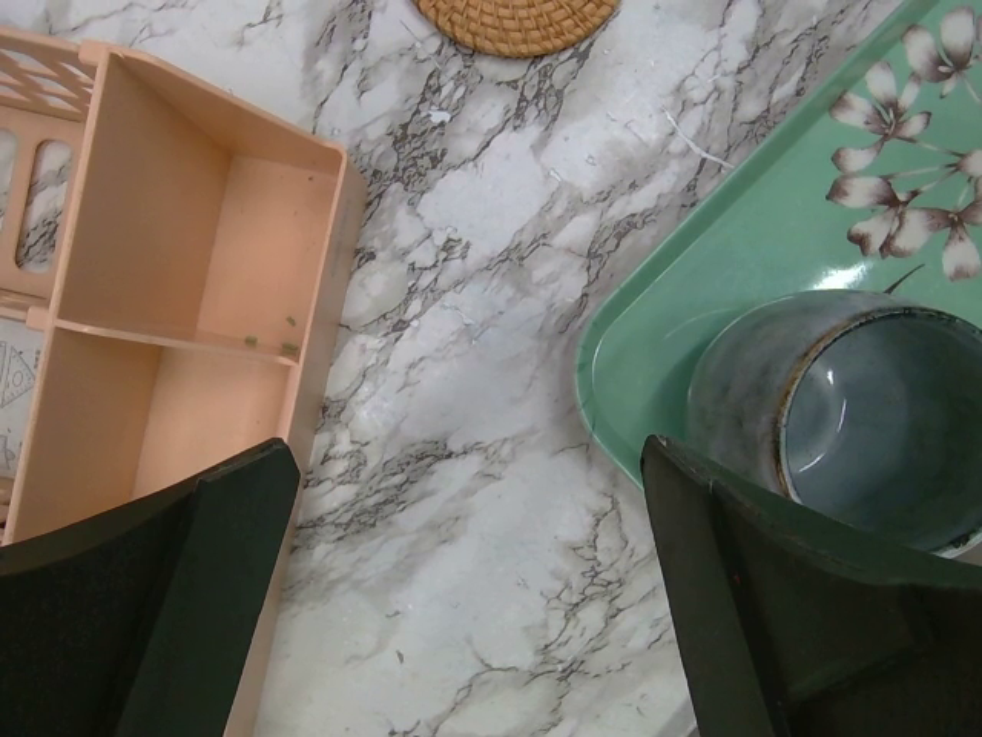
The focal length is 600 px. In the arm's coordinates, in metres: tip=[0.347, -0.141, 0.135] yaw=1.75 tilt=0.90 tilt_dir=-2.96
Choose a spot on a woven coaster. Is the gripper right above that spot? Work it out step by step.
Woven coaster: pixel (493, 26)
Going straight down, the gripper lands at: (479, 424)
Offset right in the picture ≈ 0.007 m
Offset up in the picture ≈ 0.172 m
Picture right, in the arm's axes = (cos(yaw), sin(yaw)) = (cos(1.75), sin(1.75)) = (-0.178, 0.984)
Picture up, in the arm's axes = (-sin(yaw), cos(yaw)) = (-0.984, -0.178)
Move = offset right · picture right + offset up · picture up = 0.007 · (-0.178, 0.984) + 0.172 · (-0.984, -0.178) = (-0.170, -0.024) m
Target = tip + move = (0.347, -0.141) + (-0.170, -0.024) = (0.177, -0.165) m
Length of the move = √((-0.170)² + (-0.024)²) = 0.172 m
Lined up (within 0.02 m)? 0.172 ≥ 0.02, so no
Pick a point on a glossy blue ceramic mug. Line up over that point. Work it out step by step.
Glossy blue ceramic mug: pixel (837, 398)
Going straight down, the gripper lands at: (479, 424)
Offset right in the picture ≈ 0.153 m
Offset up in the picture ≈ 0.011 m
Picture right, in the arm's axes = (cos(yaw), sin(yaw)) = (cos(1.75), sin(1.75)) = (-0.178, 0.984)
Picture up, in the arm's axes = (-sin(yaw), cos(yaw)) = (-0.984, -0.178)
Move = offset right · picture right + offset up · picture up = 0.153 · (-0.178, 0.984) + 0.011 · (-0.984, -0.178) = (-0.038, 0.149) m
Target = tip + move = (0.347, -0.141) + (-0.038, 0.149) = (0.309, 0.008) m
Length of the move = √((-0.038)² + 0.149²) = 0.154 m
Lined up before the move (within 0.02 m)? 0.154 ≥ 0.02, so no
